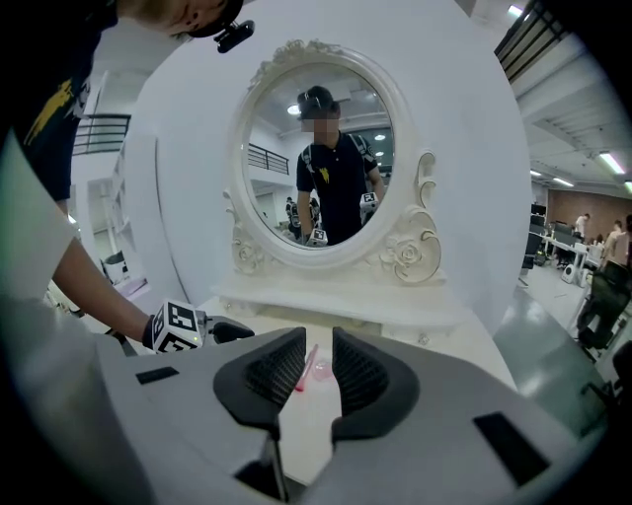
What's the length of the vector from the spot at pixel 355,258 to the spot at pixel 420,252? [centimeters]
15.6 cm.
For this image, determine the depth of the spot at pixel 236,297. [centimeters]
40.8 cm.
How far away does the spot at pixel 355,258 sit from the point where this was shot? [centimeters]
37.0 cm.
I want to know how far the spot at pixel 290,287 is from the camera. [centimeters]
43.5 cm.
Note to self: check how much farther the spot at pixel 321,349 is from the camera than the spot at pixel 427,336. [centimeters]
7.0 cm.
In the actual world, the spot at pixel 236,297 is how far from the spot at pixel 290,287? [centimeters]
16.9 cm.
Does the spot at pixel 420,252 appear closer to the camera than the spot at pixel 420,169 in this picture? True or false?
False.
